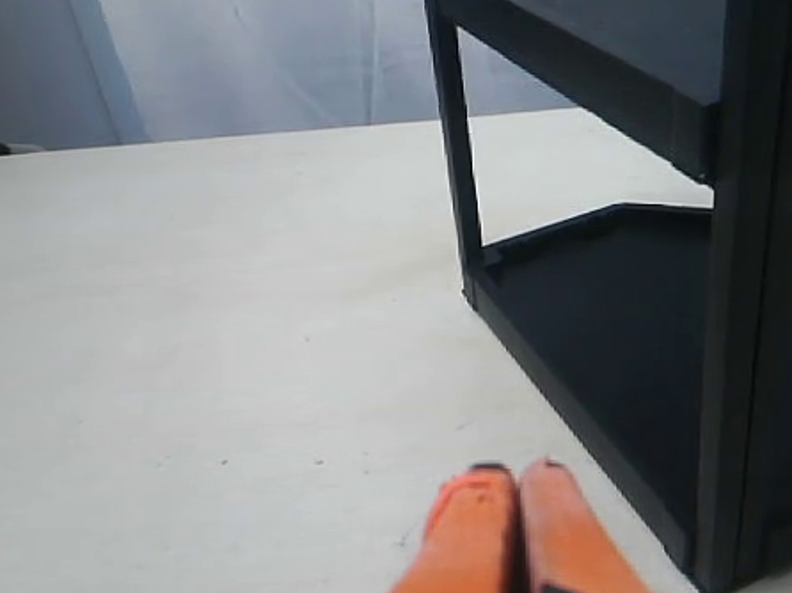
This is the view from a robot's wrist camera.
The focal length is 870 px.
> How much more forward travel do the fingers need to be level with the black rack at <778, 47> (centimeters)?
about 11 centimetres
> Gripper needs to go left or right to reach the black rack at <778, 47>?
right
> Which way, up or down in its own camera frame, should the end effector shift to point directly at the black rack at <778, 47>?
up
